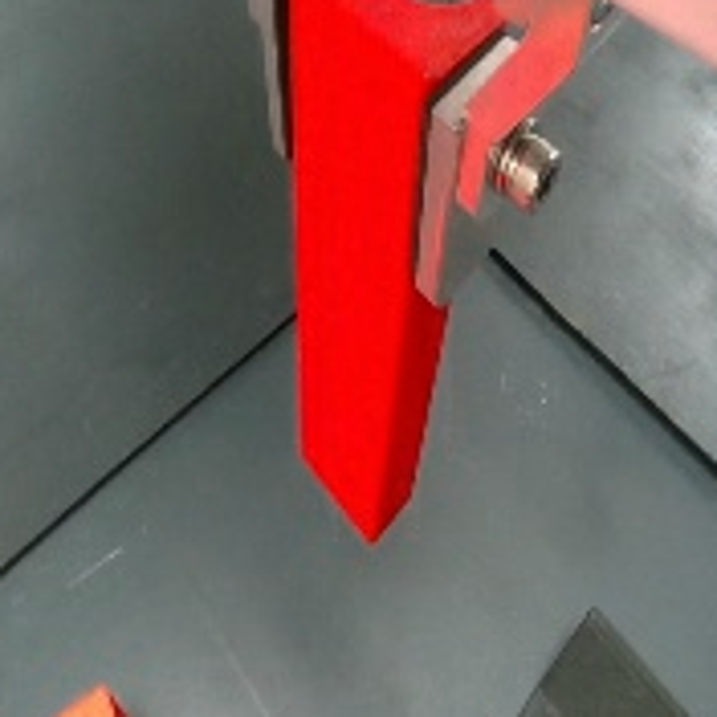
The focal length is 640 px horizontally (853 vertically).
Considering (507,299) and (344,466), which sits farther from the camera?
(507,299)

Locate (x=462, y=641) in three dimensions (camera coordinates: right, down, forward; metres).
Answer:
(0.052, 0.106, 0.324)

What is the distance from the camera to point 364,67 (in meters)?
0.121

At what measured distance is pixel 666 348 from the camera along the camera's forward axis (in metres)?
0.379

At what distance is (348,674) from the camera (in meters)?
0.314

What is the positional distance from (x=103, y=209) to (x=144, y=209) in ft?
0.069

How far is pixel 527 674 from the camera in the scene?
0.320 m

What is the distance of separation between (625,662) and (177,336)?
25.4 centimetres

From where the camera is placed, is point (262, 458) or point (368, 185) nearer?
point (368, 185)

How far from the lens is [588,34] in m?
0.096

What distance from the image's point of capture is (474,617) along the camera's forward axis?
330mm

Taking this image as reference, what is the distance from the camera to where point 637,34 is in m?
0.385

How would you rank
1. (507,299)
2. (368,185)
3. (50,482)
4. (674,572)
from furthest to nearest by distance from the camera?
1. (507,299)
2. (674,572)
3. (50,482)
4. (368,185)

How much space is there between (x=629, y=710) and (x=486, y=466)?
0.115 m

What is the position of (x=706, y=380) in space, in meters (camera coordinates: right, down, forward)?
(0.200, 0.009, 0.369)

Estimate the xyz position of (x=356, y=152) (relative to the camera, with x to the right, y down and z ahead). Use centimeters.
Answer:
(0.0, -3.3, 13.3)

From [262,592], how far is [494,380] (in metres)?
0.167

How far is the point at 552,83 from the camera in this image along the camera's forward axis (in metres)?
0.103

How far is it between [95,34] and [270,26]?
0.224 meters

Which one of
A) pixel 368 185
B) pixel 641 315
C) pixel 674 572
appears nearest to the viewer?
pixel 368 185

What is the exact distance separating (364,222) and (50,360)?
0.236 m

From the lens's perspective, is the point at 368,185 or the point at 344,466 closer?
the point at 368,185

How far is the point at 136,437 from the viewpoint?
1.131 ft
